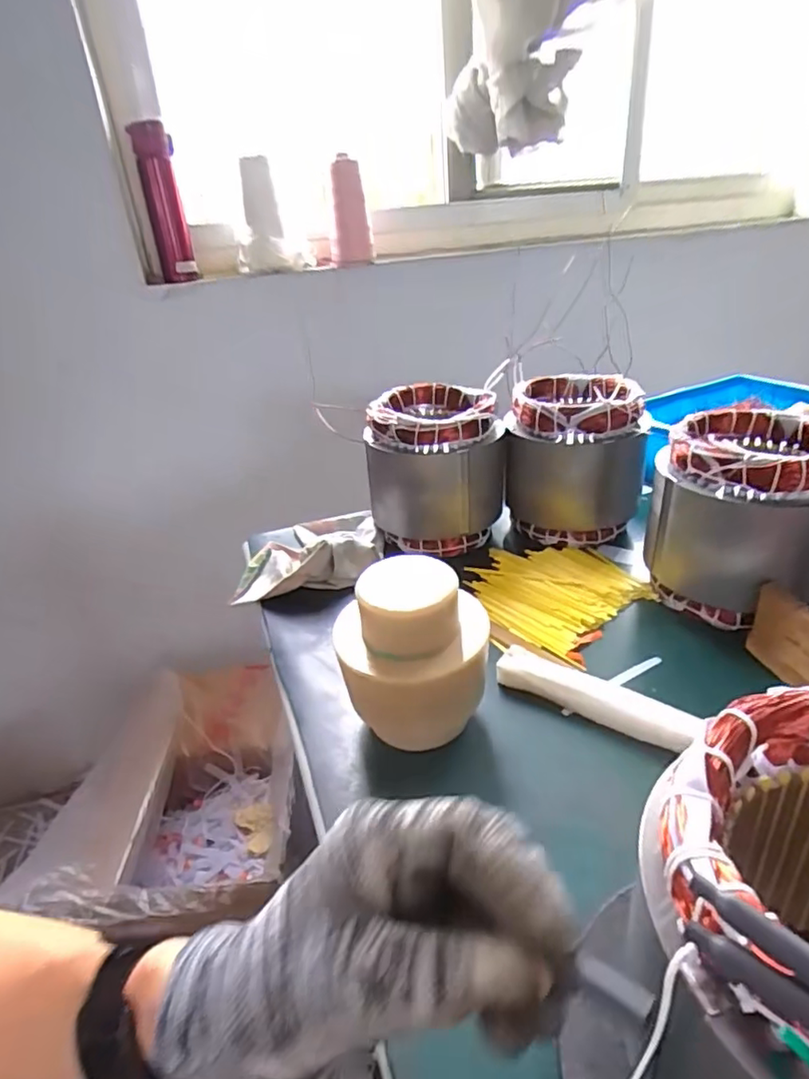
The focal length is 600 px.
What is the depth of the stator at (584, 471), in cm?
69.9
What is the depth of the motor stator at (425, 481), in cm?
70.1
